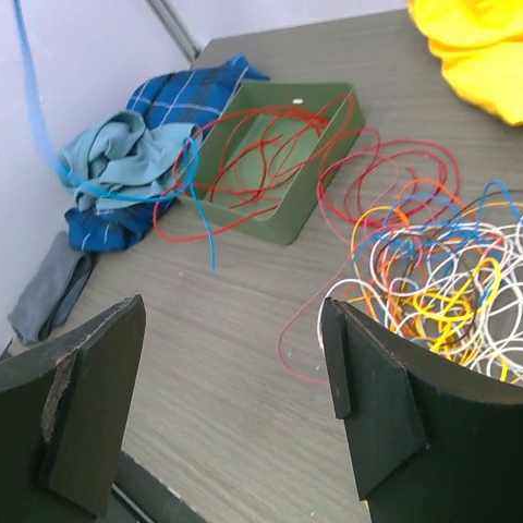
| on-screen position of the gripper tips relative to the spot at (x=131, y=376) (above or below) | above |
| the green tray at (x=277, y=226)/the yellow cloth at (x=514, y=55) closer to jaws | the green tray |
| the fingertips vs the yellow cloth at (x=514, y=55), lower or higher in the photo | lower |
